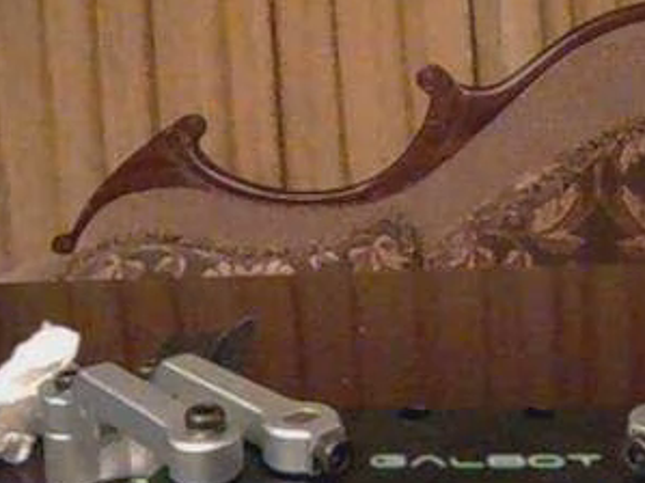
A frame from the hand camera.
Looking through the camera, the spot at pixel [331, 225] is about 1.80 m away.
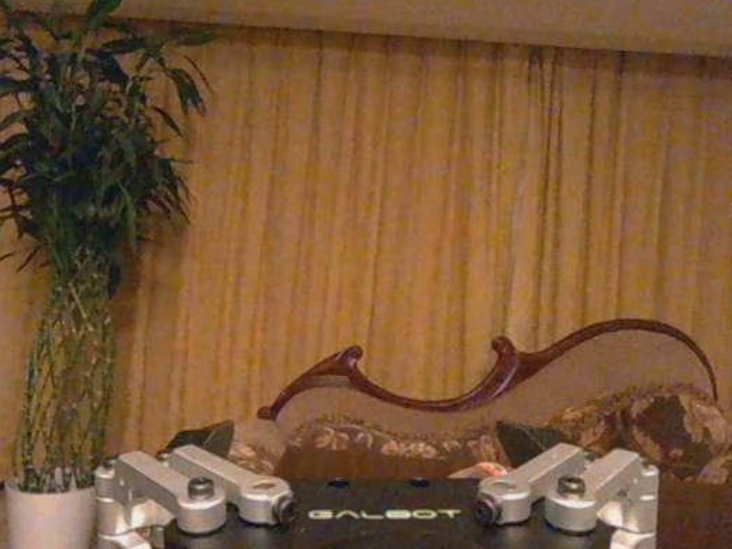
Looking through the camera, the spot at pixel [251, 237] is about 2.63 m away.
